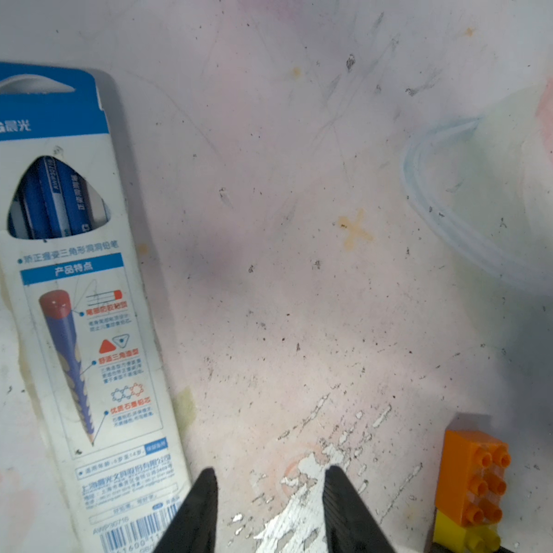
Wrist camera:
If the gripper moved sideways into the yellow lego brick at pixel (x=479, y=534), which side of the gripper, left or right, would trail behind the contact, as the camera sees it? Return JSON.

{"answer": "left"}

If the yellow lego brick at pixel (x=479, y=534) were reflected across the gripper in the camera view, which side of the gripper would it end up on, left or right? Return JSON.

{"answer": "left"}

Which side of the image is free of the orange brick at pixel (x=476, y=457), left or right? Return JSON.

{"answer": "left"}

